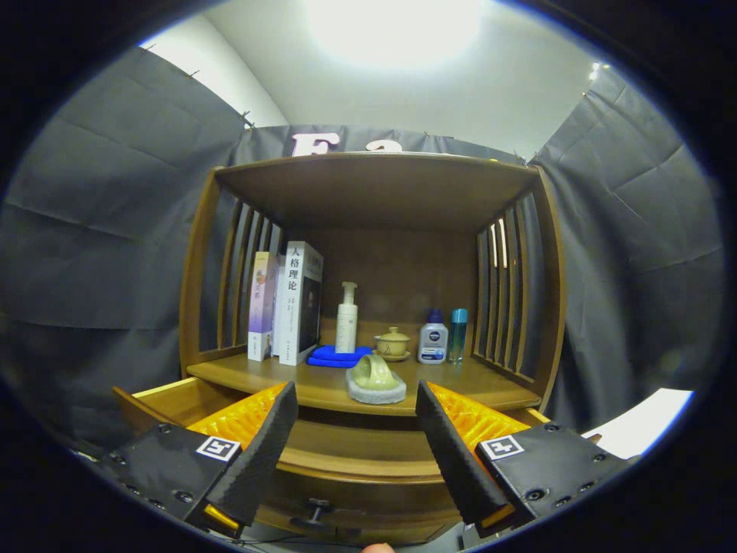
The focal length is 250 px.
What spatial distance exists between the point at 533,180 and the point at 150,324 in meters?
1.17

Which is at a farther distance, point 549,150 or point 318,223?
point 549,150

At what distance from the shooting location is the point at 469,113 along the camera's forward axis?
212.1 cm

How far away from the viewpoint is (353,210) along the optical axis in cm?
54.9

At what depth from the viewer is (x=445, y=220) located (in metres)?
0.57

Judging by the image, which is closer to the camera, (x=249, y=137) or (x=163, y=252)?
(x=163, y=252)

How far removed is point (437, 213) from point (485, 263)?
19.7 cm

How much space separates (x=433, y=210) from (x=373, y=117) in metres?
2.89

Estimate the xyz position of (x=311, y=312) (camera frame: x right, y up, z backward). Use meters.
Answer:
(-0.126, -0.090, -0.541)

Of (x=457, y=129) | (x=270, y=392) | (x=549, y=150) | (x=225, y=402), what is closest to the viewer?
(x=270, y=392)

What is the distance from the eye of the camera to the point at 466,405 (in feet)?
0.35

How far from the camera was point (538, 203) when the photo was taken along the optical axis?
12.36 inches

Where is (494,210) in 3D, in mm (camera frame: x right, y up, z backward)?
(271, 164, -477)

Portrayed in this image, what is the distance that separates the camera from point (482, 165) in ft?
1.05

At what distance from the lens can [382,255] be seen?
0.67m

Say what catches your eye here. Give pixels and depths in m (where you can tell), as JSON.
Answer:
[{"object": "countertop", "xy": [477, 388], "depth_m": 0.339}, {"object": "folded blue cloth", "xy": [336, 359], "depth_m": 0.462}, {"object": "small lidded cup", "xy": [392, 344], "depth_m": 0.525}, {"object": "teal bottle", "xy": [459, 333], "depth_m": 0.524}, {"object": "white pump bottle", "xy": [346, 319], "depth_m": 0.536}, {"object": "dark knob", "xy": [316, 509]}]

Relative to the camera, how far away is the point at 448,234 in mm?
666

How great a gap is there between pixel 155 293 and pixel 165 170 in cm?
60.7
